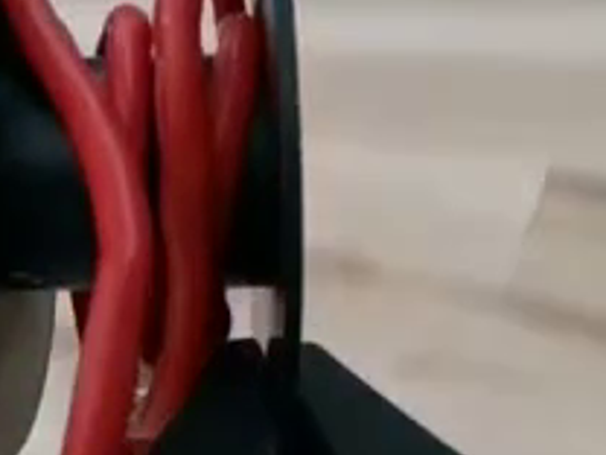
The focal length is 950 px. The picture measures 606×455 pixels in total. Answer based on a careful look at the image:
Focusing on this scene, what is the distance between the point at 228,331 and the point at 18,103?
0.038m

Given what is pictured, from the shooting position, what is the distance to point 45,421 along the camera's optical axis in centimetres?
32.5

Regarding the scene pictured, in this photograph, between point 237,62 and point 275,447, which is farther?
point 237,62

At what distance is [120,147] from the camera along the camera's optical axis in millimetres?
102

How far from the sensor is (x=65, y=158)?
11.0 cm

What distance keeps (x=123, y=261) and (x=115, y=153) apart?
0.012m

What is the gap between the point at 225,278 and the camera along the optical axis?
10.8 centimetres

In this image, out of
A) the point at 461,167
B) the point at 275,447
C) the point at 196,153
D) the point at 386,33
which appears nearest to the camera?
the point at 275,447

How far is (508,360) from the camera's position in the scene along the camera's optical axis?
0.268m

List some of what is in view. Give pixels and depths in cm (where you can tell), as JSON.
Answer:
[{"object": "red wire", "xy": [135, 196]}, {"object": "small black spool", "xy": [4, 176], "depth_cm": 10.9}]

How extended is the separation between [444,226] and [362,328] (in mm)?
41

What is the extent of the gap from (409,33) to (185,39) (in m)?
0.255

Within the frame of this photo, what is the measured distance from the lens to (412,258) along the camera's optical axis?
29.8 cm

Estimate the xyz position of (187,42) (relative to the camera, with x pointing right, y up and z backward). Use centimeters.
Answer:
(-1.3, 2.1, -10.6)

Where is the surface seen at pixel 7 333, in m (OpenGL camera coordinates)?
(-0.038, -0.014, -0.118)

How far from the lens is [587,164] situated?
0.952 feet

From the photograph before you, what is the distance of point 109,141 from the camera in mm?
102
